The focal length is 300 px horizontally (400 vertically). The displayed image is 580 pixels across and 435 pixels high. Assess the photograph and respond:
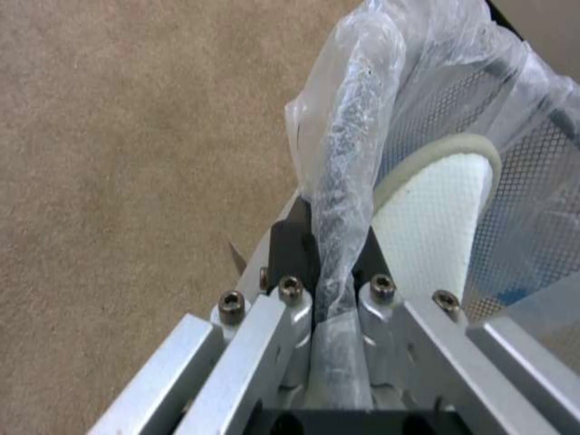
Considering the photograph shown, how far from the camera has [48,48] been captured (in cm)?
44.4

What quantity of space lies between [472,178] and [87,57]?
0.55m

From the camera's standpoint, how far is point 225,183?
1.605 ft

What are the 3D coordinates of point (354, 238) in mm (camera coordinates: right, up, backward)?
(23, -5, -106)

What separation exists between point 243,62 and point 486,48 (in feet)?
1.63

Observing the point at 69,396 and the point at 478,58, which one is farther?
the point at 69,396

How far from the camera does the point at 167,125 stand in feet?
1.58

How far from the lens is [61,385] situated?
0.33 m

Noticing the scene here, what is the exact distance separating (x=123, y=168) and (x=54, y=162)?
0.09m

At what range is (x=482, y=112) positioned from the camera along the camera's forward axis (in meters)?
0.17

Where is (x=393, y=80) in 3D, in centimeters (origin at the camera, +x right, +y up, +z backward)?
(4.2, 4.3, -11.9)

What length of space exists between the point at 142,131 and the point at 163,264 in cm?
16.8

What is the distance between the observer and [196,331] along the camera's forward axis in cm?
7.8

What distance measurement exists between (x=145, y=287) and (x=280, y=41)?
47.0cm

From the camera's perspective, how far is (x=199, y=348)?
0.245ft

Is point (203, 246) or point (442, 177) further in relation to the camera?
point (203, 246)

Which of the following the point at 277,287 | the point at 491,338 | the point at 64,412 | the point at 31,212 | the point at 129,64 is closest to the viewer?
the point at 491,338

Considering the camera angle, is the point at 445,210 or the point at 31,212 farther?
the point at 31,212

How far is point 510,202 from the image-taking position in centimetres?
20.1

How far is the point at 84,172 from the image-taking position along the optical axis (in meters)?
0.41

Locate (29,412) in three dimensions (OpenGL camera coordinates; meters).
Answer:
(-0.287, -0.158, -0.318)

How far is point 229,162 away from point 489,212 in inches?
15.41

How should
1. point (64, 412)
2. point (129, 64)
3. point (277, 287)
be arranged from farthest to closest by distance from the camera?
point (129, 64)
point (64, 412)
point (277, 287)
